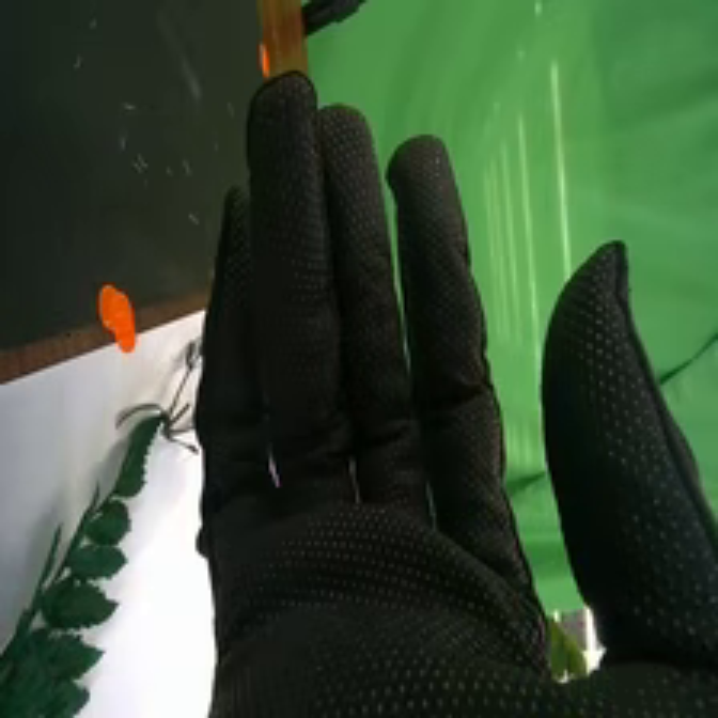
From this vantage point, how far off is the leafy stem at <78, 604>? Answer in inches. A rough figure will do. 6 inches
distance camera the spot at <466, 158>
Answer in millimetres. 1247 millimetres
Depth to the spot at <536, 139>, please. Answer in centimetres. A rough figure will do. 120 centimetres
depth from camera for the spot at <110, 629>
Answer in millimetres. 168 millimetres
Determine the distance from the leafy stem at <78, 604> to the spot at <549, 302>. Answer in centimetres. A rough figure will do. 135 centimetres
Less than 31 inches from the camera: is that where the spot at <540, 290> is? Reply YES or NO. NO
